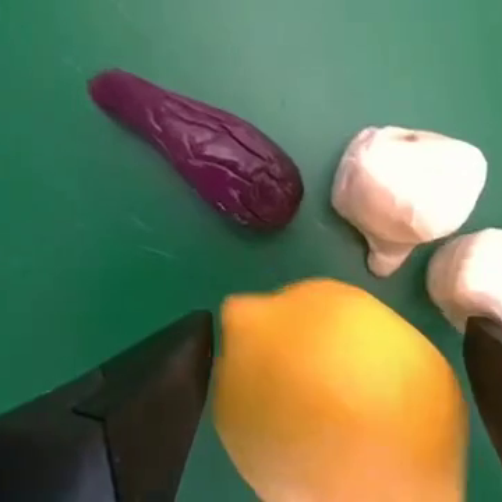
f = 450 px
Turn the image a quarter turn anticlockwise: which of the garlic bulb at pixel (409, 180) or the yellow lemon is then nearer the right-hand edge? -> the yellow lemon
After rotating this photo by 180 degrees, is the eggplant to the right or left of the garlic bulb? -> right
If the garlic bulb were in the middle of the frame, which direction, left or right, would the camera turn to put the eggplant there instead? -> left
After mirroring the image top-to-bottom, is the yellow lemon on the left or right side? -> right
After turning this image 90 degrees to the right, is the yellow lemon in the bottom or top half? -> bottom
